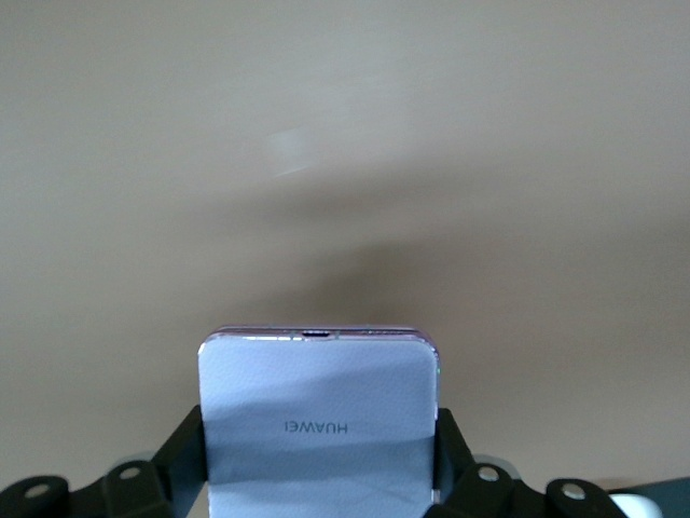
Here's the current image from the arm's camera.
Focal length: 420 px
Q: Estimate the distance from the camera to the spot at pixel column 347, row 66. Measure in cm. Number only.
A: 30.1
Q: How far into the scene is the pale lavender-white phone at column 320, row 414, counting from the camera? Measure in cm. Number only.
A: 12.6
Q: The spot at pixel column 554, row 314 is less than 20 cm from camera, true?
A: no
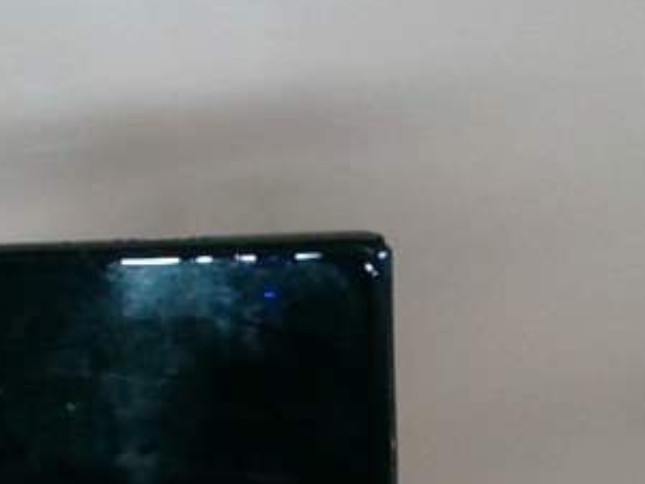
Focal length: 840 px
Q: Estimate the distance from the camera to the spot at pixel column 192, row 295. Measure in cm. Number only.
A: 12.7
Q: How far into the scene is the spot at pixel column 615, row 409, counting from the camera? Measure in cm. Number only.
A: 39.9
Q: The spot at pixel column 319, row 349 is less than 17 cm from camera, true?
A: yes
